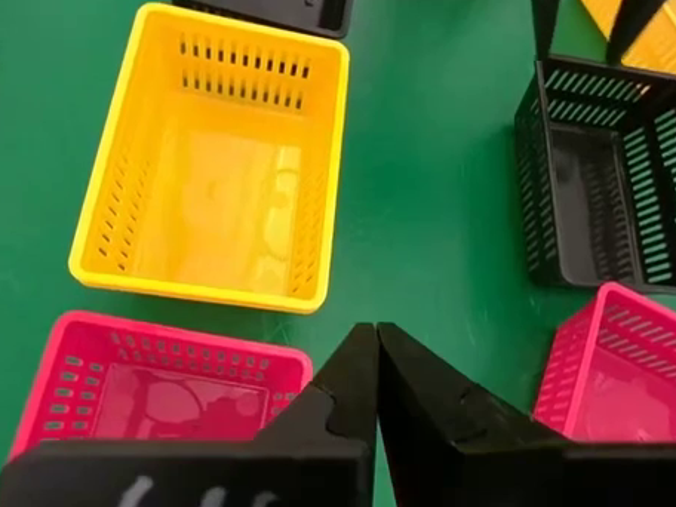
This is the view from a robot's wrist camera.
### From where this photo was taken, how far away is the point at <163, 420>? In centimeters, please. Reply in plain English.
That's 24.4 cm.

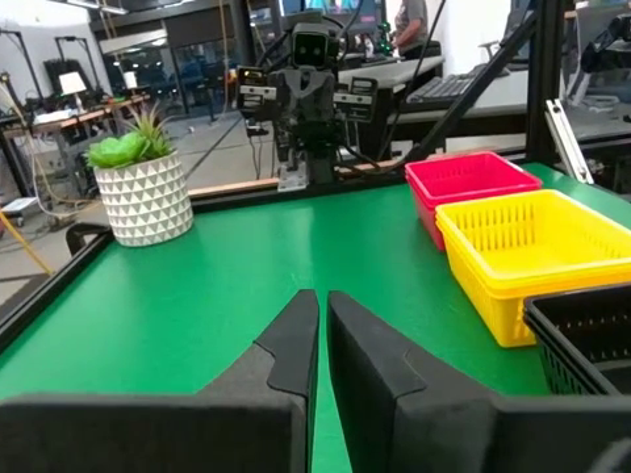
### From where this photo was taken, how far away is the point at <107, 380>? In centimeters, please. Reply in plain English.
That's 35.9 cm.

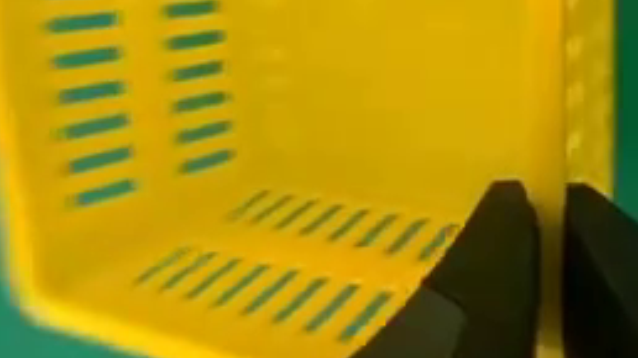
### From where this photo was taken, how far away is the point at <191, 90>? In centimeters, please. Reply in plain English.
That's 18.6 cm.

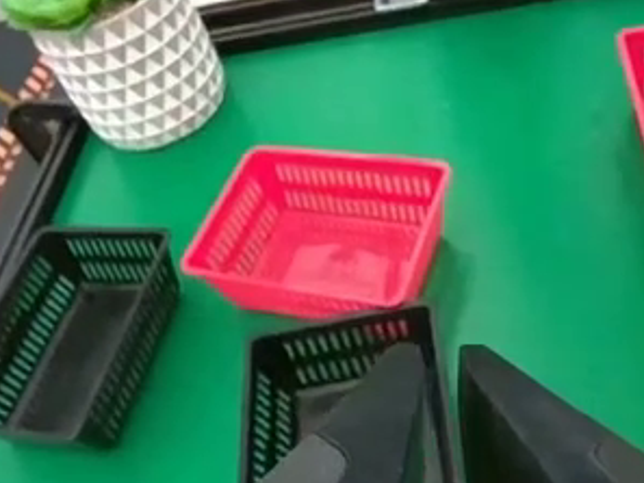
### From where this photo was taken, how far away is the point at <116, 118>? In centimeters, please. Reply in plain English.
That's 61.8 cm.

